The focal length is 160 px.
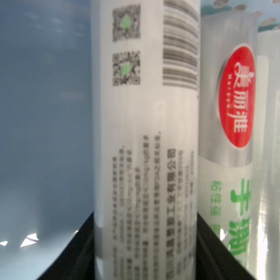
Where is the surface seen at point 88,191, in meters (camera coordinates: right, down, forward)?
(-0.033, 0.032, 0.107)

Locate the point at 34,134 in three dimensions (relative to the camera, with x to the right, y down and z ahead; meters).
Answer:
(-0.060, -0.003, 0.091)

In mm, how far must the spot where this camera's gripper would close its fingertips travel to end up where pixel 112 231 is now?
39

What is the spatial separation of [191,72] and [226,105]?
33 mm

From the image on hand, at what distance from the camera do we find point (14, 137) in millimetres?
87

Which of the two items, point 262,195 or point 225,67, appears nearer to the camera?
point 225,67

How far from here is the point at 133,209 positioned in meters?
0.063

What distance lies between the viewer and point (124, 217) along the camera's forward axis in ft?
0.208

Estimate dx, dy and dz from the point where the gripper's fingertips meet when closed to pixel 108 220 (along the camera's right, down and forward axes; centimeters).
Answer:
(-1.6, -1.5, -3.2)

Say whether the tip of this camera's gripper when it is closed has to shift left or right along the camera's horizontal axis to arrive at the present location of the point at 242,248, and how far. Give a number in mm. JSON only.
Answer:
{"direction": "right", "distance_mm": 56}

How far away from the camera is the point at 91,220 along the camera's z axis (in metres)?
0.085

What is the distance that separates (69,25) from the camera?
0.089 metres

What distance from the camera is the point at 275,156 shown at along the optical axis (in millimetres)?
104

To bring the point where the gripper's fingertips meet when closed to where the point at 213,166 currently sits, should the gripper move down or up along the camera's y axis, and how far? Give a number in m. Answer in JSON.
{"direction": "up", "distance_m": 0.033}

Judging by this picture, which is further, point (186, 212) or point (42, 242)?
point (42, 242)

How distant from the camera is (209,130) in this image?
0.082 m

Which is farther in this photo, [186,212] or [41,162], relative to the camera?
[41,162]

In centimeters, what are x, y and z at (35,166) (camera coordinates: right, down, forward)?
(-6.0, 1.4, 9.3)

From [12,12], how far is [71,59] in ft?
0.107

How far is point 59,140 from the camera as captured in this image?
96mm

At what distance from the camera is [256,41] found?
8.7 cm

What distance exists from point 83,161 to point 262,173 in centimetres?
12.1

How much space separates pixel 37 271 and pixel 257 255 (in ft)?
0.470

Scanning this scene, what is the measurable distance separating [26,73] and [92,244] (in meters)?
0.088

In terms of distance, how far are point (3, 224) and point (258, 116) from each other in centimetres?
16.6
